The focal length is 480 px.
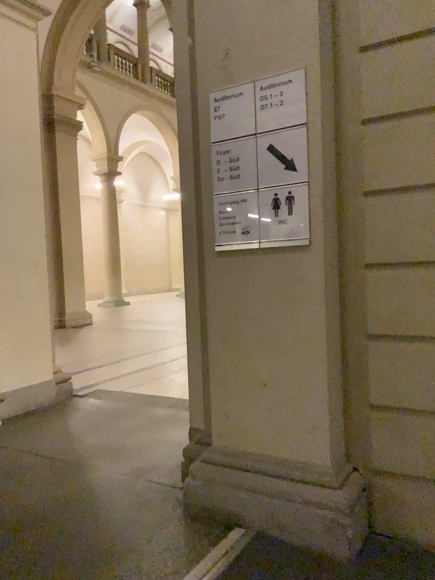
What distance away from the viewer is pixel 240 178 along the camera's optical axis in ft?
6.59

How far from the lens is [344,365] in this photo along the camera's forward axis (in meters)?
2.00

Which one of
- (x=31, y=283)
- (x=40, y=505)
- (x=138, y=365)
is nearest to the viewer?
(x=40, y=505)

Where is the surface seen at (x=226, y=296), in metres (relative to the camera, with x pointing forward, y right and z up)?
(2.08, 0.04, -0.06)

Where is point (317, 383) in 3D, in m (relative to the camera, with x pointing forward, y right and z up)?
(1.89, 0.40, -0.39)

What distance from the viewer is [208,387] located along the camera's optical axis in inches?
85.3

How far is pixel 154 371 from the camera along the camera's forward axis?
190 inches

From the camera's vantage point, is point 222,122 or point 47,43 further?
point 47,43

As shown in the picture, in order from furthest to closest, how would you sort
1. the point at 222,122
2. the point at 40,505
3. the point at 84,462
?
the point at 84,462, the point at 40,505, the point at 222,122

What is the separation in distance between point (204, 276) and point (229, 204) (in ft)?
1.42

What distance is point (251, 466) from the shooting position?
2010 millimetres

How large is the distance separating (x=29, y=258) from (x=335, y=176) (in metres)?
2.68

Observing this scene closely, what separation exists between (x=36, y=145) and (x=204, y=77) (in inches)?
86.8

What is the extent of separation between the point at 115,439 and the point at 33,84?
2.84 m

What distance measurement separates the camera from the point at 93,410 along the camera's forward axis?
146 inches

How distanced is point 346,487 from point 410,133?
1.36 meters

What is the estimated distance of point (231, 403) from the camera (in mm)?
2090

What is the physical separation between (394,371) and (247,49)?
4.68ft

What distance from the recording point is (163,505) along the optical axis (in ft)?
7.15

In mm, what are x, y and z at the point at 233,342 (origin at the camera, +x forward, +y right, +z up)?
(2072, 72, -252)

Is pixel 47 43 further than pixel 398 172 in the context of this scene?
Yes

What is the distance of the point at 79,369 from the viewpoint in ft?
15.7

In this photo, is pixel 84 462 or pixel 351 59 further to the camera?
pixel 84 462
